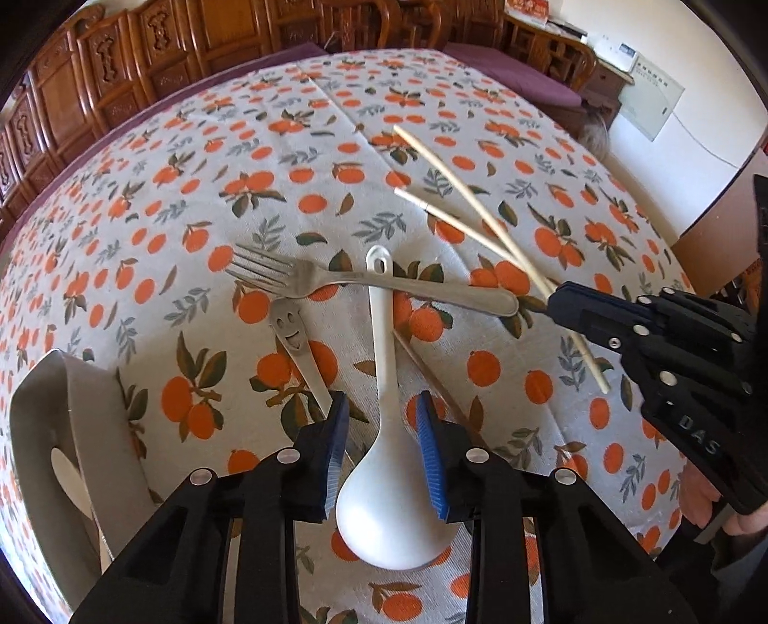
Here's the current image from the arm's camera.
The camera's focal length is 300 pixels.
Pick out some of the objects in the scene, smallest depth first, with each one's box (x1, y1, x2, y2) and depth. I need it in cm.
1. white plastic ladle: [336, 246, 457, 570]; 9.6 cm
2. wooden chopstick: [393, 329, 490, 449]; 14.8 cm
3. metal fork: [226, 244, 518, 316]; 17.5 cm
4. wooden chopstick: [394, 187, 525, 271]; 19.4 cm

